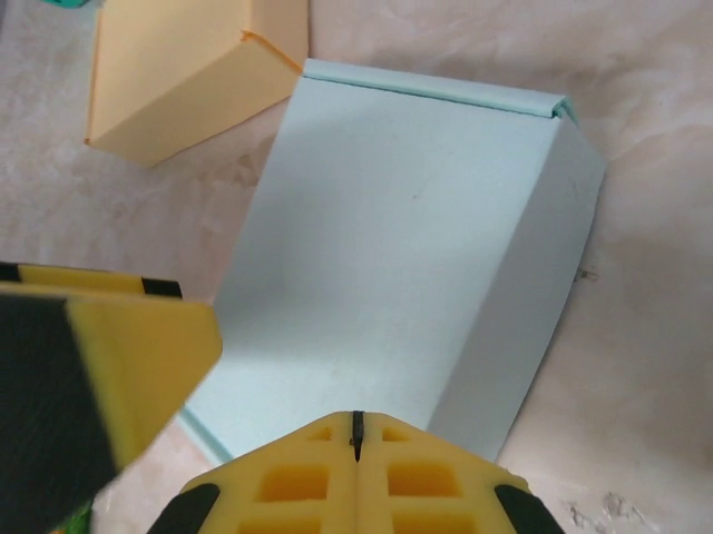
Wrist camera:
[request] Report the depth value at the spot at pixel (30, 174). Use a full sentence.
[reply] In this image, the depth of the spot at pixel (30, 174) is roughly 42.4 cm.
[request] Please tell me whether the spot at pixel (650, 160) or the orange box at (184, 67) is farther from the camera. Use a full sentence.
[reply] Of the spot at pixel (650, 160) and the orange box at (184, 67), the one with the larger depth is the orange box at (184, 67).
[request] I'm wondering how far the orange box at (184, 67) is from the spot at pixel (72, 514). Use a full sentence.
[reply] In the real scene, the spot at pixel (72, 514) and the orange box at (184, 67) are separated by 20.3 cm, point to point.
